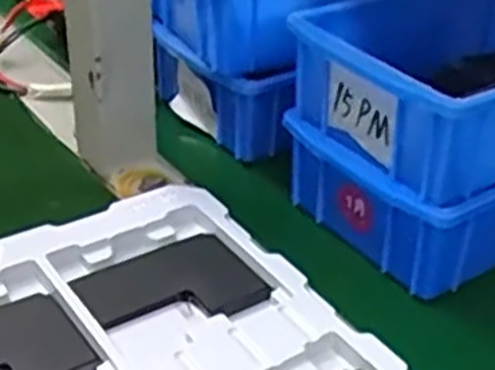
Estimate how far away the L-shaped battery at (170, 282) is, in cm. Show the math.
Edge pixels: (93, 315), (247, 264)
Physical size ≈ 8.6 cm
Size in pixels = √((247 − 93)² + (315 − 264)²) = 162 px
Focal length ≈ 860 px
Distance from the camera = focal length × physical size / size in pixels = 860 × 8.6 / 162 = 45.7 cm
